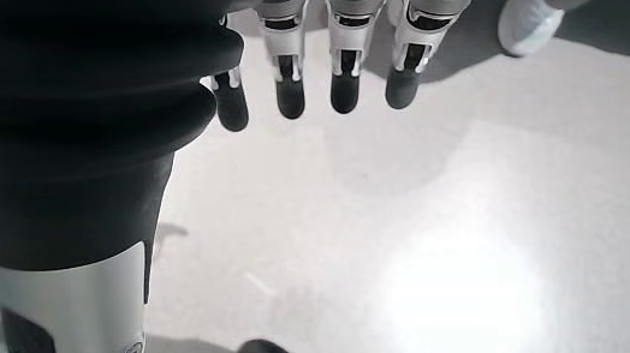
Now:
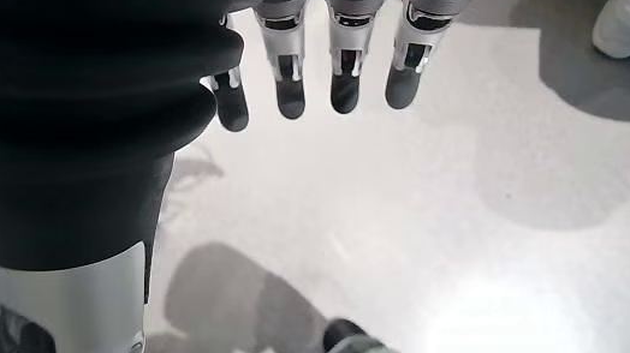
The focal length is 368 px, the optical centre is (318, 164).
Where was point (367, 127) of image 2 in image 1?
[225, 154]
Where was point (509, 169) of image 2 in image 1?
[357, 152]
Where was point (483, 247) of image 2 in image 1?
[356, 227]
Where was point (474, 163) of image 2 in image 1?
[327, 157]
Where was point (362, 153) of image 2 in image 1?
[227, 178]
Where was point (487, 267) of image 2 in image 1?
[363, 243]
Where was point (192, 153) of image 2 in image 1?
hidden
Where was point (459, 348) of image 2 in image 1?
[360, 325]
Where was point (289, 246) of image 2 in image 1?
[180, 292]
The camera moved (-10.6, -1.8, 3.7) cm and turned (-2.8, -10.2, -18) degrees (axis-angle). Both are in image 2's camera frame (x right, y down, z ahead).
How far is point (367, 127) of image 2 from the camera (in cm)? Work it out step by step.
Match in image 1: (225, 154)
Lens distortion: small
Corrected for the turn = (225, 154) rotated by (2.8, 10.2, 18) degrees = (301, 119)
Shift in x = 301 - 367 = -66 px
Pixels from centre = 301 - 318 = -17 px
Depth = (focal length * move right - pixels from centre * move ahead) / shift = (368 * (-10.6) - (-17) * 3.7) / (-66) = (-3900.8 - (-62.9)) / (-66) = -3837.9 / (-66) = 58.1 cm
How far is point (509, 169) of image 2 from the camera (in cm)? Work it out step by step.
Match in image 1: (357, 152)
Lens distortion: small
Corrected for the turn = (357, 152) rotated by (2.8, 10.2, 18) degrees = (429, 157)
Shift in x = 429 - 509 = -80 px
Pixels from centre = 429 - 318 = 111 px
Depth = (focal length * move right - pixels from centre * move ahead) / shift = (368 * (-10.6) - 111 * 3.7) / (-80) = (-3900.8 - 410.7) / (-80) = -4311.5 / (-80) = 53.9 cm
